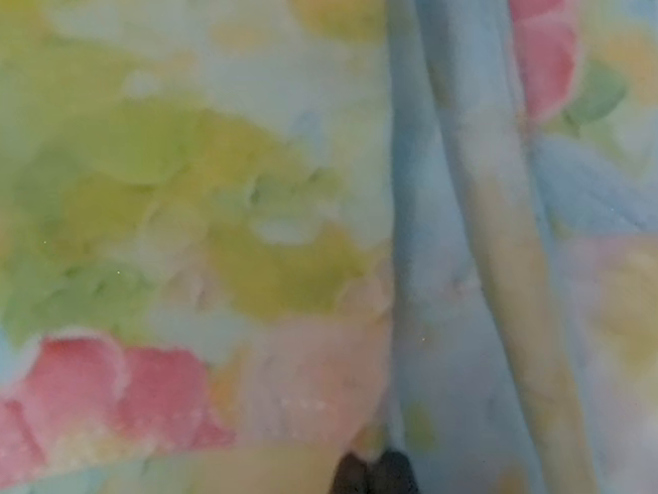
Question: Report the depth value at point 254,16. Tell me briefly.
Answer: The range from the camera to point 254,16 is 8.3 centimeters.

Question: Is point 593,192 out past 4 centimeters from the camera? (yes/no)
Answer: Yes.

Question: Guess how far point 524,353 is from the lens. Tell me briefly.
Answer: In camera coordinates, point 524,353 has a depth of 9.4 centimeters.

Question: Let me check the distance from point 542,60 to point 486,413. Tell me briefly.
Answer: As the crow flies, point 542,60 to point 486,413 is 4.5 centimeters.

Question: Camera distance of point 633,125? Tell me briefly.
Answer: Along the camera's viewing axis, point 633,125 is 8.5 centimeters out.

Question: How far back from the lens is point 178,448? Tell me briefly.
Answer: The estimated depth of point 178,448 from the camera is 9.6 centimeters.

Question: camera to point 542,60 distance pls
Tell me briefly.
Answer: From the viewpoint of this photo, point 542,60 is 8.3 centimeters away.

